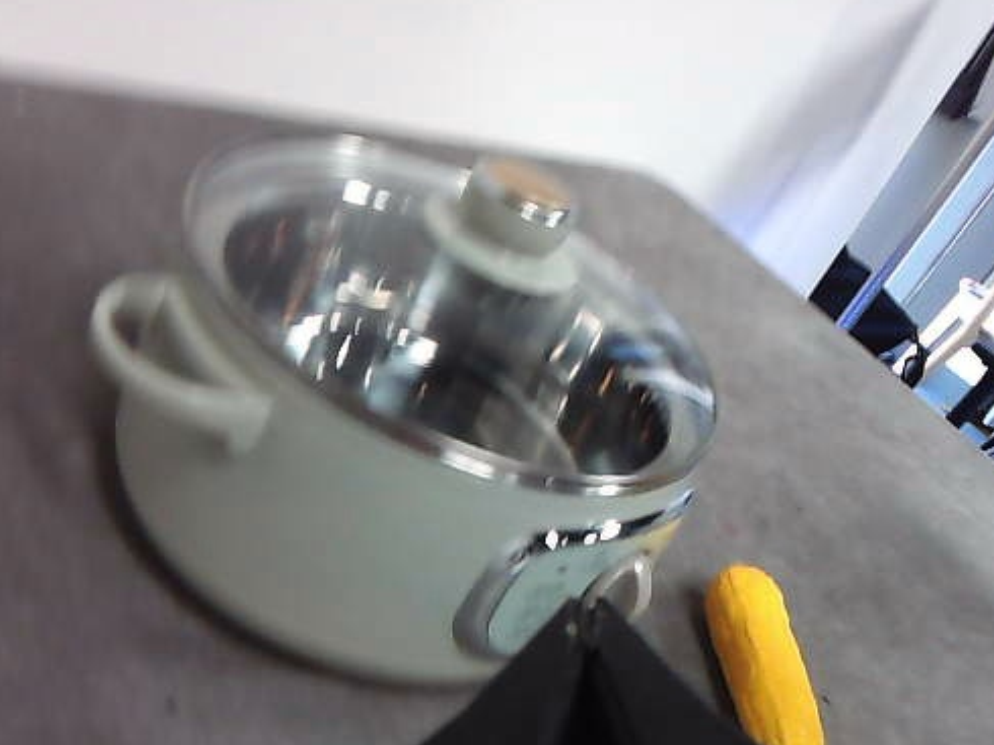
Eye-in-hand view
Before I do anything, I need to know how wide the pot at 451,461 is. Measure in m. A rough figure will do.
I'd say 0.22 m.

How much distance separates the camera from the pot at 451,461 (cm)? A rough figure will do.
It's 30 cm away.

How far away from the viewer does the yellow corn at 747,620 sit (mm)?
About 503 mm.

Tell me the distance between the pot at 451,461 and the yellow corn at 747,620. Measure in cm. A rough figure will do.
Somewhere around 26 cm.

